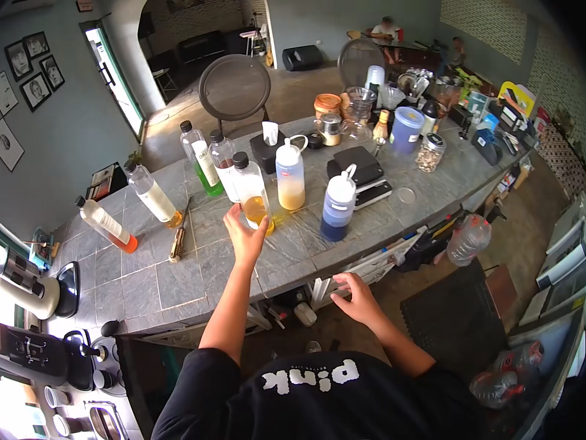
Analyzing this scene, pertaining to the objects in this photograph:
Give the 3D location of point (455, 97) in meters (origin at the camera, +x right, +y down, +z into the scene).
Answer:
(0.976, -0.708, 0.908)

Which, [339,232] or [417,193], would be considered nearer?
[339,232]

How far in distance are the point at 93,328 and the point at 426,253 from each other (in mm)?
1542

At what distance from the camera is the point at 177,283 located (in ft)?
1.821

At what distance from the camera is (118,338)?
1.475 feet

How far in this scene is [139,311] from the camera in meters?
0.502

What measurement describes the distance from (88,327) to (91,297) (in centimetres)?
11.4

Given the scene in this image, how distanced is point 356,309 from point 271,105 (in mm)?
2605

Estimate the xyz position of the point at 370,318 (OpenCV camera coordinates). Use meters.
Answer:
(0.157, 0.193, 0.394)

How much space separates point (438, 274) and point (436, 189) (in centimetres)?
109.1

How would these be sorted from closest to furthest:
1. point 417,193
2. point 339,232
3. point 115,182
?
1. point 339,232
2. point 417,193
3. point 115,182

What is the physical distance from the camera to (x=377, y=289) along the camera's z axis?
1455 millimetres

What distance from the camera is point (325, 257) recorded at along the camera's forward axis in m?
0.590

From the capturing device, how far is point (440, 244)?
1.119 metres

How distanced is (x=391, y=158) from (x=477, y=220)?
1.009 metres

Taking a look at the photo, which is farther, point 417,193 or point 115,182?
point 115,182

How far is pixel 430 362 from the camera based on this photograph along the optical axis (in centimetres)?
31.8

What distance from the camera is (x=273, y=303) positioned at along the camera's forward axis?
1248 mm

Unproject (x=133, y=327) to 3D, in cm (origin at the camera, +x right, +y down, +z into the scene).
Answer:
(-46.2, 32.0, 48.1)

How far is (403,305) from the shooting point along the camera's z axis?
1362 millimetres

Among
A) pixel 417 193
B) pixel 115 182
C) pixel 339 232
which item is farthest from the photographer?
pixel 115 182

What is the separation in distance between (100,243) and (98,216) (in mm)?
284

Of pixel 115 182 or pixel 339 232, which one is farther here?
pixel 115 182
